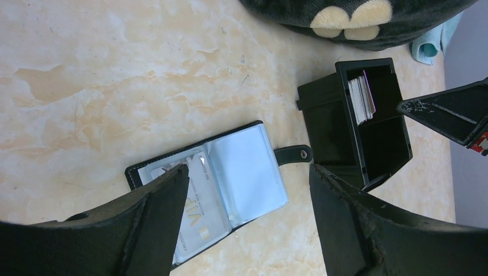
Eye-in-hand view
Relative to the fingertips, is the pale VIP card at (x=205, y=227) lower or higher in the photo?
lower
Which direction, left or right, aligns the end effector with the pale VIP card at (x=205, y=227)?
left
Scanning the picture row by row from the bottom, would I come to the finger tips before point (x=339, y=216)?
no
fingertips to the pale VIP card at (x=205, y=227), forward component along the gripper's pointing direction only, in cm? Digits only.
0.7
